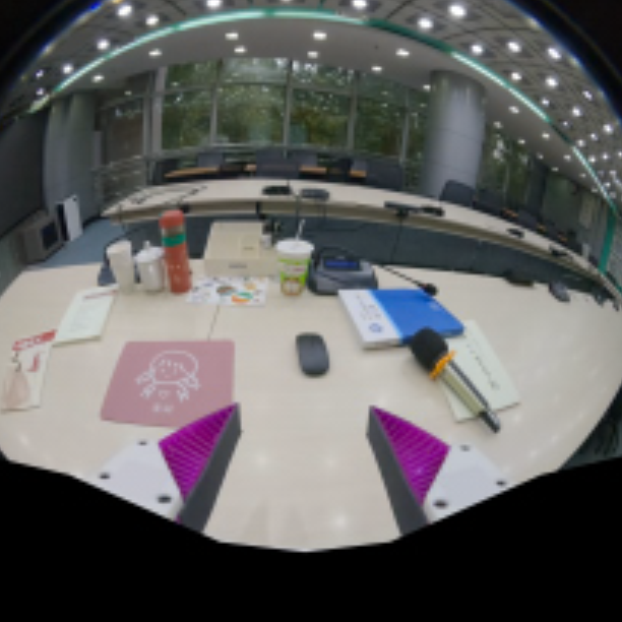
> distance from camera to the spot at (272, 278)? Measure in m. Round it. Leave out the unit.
0.77
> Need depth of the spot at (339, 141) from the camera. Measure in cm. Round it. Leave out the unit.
458
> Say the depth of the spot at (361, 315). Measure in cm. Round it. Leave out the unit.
63
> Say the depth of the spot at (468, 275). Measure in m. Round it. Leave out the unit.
0.96
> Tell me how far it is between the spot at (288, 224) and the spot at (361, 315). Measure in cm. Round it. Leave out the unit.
153
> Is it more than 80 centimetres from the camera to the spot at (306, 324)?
No.
